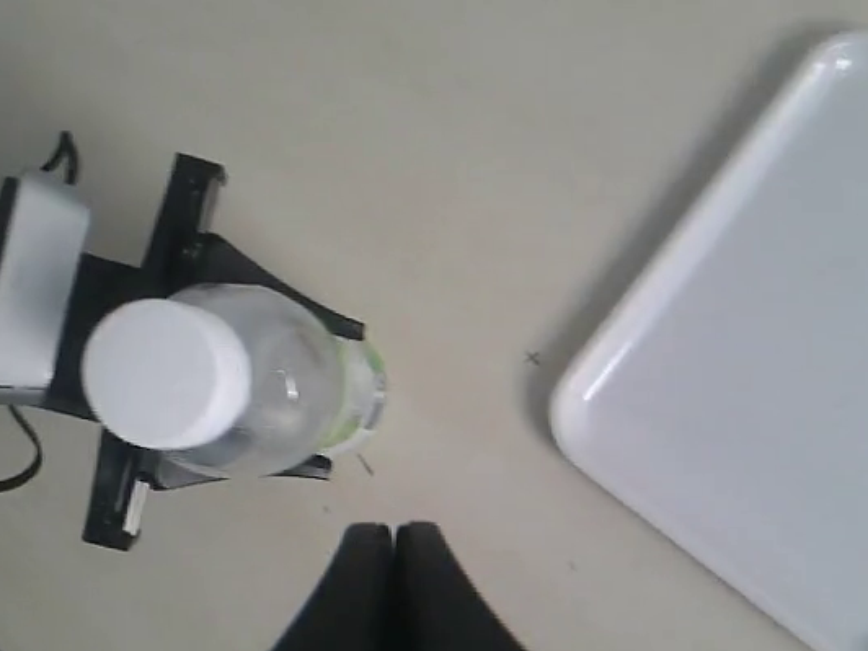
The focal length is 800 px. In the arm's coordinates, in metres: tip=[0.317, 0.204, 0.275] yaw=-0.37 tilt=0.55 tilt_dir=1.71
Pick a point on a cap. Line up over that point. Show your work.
Cap: at (165, 374)
Spot straight below the gripper: (546, 494)
Offset right in the image ≈ -0.082 m
Offset up in the image ≈ 0.039 m
Image right, in the arm's axes = (cos(yaw), sin(yaw)) = (cos(-0.37), sin(-0.37)) = (0.932, -0.362)
Image up, in the arm's axes = (-sin(yaw), cos(yaw)) = (0.362, 0.932)
Move = offset right × image right + offset up × image up = -0.082 × (0.932, -0.362) + 0.039 × (0.362, 0.932) = (-0.062, 0.066) m
New position = tip + move = (0.317, 0.204) + (-0.062, 0.066) = (0.255, 0.270) m
Distance to move = √((-0.062)² + 0.066²) = 0.091 m
Already lined up (within 0.02 m)? 0.091 ≥ 0.02, so no
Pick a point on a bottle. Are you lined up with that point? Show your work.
Bottle: at (227, 379)
Spot straight below the gripper: (546, 494)
Offset right in the image ≈ -0.067 m
Offset up in the image ≈ 0.038 m
Image right, in the arm's axes = (cos(yaw), sin(yaw)) = (cos(-0.37), sin(-0.37)) = (0.932, -0.362)
Image up, in the arm's axes = (-sin(yaw), cos(yaw)) = (0.362, 0.932)
Move = offset right × image right + offset up × image up = -0.067 × (0.932, -0.362) + 0.038 × (0.362, 0.932) = (-0.049, 0.060) m
New position = tip + move = (0.317, 0.204) + (-0.049, 0.060) = (0.268, 0.264) m
Distance to move = √((-0.049)² + 0.060²) = 0.077 m
Lined up (within 0.02 m)? 0.077 ≥ 0.02, so no
